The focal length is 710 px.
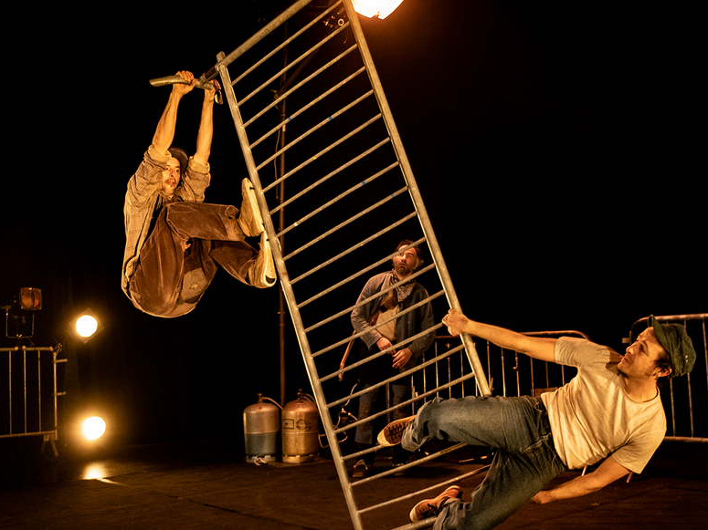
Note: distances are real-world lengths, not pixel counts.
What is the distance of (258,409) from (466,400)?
332 centimetres

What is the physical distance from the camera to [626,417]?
96.9 inches

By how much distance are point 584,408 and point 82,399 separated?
495 centimetres

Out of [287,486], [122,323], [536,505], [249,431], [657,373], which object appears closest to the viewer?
[657,373]

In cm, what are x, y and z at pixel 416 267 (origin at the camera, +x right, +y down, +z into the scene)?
(41, 2, 468)

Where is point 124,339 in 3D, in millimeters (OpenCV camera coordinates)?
(-2104, 687, 6546)

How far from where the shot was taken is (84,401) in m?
6.25

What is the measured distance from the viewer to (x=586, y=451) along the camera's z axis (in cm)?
254

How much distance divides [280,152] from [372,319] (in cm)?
231

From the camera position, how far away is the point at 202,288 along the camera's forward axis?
3109 millimetres

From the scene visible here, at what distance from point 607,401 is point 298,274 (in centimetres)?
504

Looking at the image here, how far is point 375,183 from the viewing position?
291 inches

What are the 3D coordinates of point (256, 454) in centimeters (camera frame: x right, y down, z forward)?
(-76, 147, 551)

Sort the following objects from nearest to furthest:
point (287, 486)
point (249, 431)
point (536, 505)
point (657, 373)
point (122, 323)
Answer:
point (657, 373)
point (536, 505)
point (287, 486)
point (249, 431)
point (122, 323)

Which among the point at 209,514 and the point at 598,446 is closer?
the point at 598,446

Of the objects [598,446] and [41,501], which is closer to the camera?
[598,446]

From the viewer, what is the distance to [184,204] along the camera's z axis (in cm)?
289

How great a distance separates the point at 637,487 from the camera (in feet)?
13.3

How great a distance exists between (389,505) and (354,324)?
1.32 meters

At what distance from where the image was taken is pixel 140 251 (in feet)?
9.71

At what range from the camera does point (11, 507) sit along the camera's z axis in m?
4.02

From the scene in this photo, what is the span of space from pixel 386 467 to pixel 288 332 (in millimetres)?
2908
